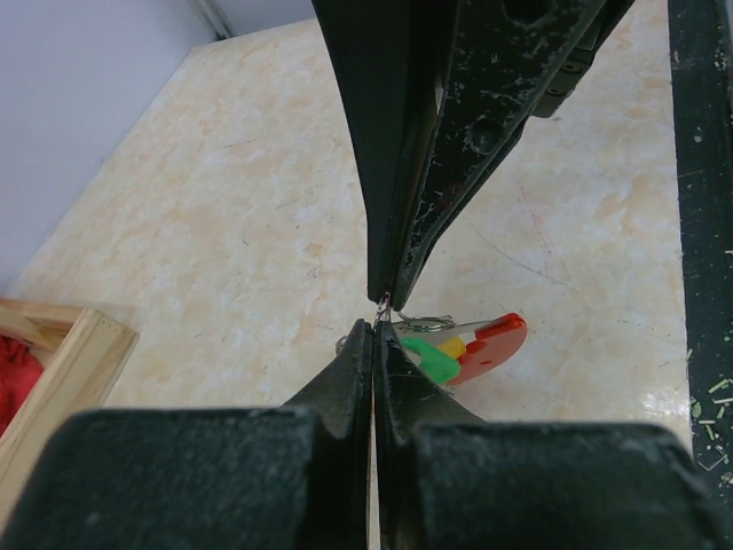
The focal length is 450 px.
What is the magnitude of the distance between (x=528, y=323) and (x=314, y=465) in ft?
0.909

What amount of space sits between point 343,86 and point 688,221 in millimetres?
305

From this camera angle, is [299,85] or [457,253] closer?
[457,253]

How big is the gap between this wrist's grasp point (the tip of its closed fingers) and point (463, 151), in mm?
69

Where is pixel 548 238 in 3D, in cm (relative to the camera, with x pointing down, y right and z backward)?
(-2.7, 12.7, -32.2)

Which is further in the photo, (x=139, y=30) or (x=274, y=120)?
(x=139, y=30)

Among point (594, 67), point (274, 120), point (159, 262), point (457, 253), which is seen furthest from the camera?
point (274, 120)

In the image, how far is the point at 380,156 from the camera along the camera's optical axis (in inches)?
4.47

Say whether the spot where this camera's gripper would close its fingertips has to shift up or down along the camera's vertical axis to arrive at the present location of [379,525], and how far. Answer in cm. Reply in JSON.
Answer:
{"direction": "down", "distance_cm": 1.9}

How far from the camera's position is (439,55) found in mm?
90

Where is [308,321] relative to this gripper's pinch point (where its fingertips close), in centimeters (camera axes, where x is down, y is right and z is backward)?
(1.7, -5.2, -20.9)

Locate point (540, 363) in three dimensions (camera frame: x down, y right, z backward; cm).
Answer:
(5.5, 10.4, -27.6)

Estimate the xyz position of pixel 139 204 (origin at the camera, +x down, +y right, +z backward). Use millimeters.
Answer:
(-88, -289, -552)

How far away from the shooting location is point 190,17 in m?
0.778

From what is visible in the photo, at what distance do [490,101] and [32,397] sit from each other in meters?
0.405

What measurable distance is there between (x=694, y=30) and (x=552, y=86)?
1.320 feet

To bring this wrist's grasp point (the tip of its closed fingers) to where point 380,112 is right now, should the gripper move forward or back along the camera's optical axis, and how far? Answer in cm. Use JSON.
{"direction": "back", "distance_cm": 4.6}

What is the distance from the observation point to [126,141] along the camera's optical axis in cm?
66.6

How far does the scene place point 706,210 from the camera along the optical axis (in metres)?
0.308

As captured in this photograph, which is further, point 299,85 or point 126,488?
point 299,85

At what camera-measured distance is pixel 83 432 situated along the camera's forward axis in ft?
0.109

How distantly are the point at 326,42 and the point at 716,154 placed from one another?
358 mm

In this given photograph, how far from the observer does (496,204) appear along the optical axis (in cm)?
35.6

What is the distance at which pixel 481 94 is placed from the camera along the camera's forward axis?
0.089 meters

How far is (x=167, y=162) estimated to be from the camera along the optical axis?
585mm

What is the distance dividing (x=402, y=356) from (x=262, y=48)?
695 millimetres

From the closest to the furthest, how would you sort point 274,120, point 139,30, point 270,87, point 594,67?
point 594,67, point 274,120, point 270,87, point 139,30
